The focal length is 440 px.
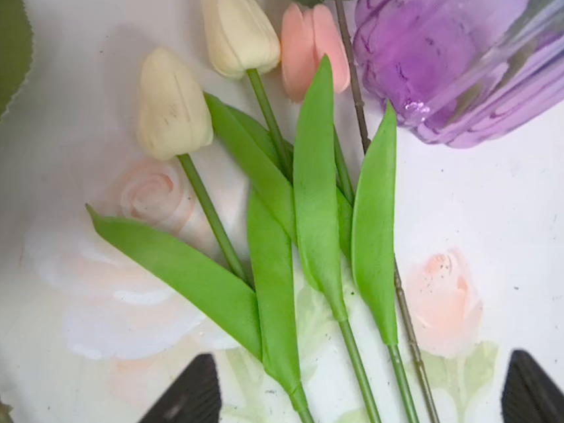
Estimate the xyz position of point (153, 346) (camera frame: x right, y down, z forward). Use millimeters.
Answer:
(-52, 51, 217)

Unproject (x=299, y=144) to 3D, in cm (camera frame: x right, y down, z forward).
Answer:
(0.9, -2.8, 19.8)

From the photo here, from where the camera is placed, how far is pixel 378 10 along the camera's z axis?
0.195m

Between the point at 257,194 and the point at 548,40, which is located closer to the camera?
the point at 548,40

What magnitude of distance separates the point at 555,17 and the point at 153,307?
19.4 centimetres

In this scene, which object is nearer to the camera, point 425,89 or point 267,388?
point 425,89

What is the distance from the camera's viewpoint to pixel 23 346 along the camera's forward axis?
21.2 centimetres

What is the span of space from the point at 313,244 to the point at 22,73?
134 mm

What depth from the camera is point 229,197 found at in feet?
0.727

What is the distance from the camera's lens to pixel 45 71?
0.216m

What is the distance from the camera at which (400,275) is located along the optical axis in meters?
0.229

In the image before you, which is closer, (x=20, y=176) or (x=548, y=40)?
(x=548, y=40)

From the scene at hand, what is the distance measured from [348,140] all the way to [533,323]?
0.466ft

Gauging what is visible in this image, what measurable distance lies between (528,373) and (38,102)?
0.702ft

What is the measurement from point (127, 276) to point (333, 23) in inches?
5.59

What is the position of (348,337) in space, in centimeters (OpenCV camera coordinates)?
(3.3, 5.3, 21.7)

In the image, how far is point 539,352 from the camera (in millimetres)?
240

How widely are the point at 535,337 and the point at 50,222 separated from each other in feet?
0.806

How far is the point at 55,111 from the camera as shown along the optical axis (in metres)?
0.216

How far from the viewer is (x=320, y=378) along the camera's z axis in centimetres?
22.4

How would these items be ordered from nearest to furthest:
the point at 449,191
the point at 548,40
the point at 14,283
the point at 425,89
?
the point at 548,40
the point at 425,89
the point at 14,283
the point at 449,191

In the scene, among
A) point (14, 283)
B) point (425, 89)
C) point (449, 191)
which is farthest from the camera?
point (449, 191)

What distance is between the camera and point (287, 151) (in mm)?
214
